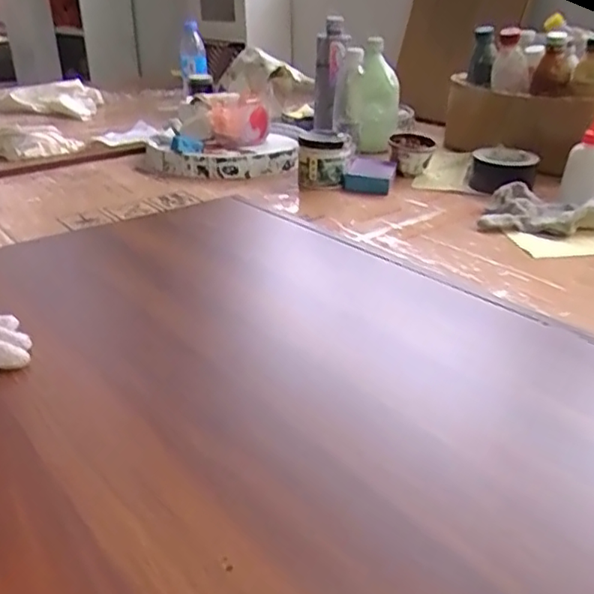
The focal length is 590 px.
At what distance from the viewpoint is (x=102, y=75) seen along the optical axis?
7.251 feet

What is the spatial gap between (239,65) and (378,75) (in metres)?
0.390

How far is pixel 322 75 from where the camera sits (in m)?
0.985

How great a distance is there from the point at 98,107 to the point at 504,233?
44.23 inches

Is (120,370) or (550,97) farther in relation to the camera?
(550,97)

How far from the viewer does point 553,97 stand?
86.2 centimetres

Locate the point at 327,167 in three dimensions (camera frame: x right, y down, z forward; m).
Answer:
(0.046, -0.197, 0.890)

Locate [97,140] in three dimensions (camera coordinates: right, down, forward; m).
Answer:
(-0.383, -0.301, 1.127)

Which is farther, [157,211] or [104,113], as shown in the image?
[104,113]

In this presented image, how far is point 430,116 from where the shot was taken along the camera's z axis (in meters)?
1.227

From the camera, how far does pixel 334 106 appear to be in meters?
0.998

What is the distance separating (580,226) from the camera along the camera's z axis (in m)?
0.749

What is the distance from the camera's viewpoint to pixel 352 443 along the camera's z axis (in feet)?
2.101

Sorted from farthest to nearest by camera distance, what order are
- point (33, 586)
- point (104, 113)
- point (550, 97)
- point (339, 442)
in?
1. point (104, 113)
2. point (550, 97)
3. point (339, 442)
4. point (33, 586)

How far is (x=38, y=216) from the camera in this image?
0.806m

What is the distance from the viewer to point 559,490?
41.9 centimetres

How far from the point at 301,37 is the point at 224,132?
0.667m

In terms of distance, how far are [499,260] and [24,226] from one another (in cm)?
61.8

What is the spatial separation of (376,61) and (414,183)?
22.4 centimetres

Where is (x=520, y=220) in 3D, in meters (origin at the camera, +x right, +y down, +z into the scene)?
(0.293, -0.101, 0.767)

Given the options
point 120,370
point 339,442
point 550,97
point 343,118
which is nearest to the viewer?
point 339,442

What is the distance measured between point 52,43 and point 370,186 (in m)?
1.818

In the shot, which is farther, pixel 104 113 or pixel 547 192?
pixel 104 113
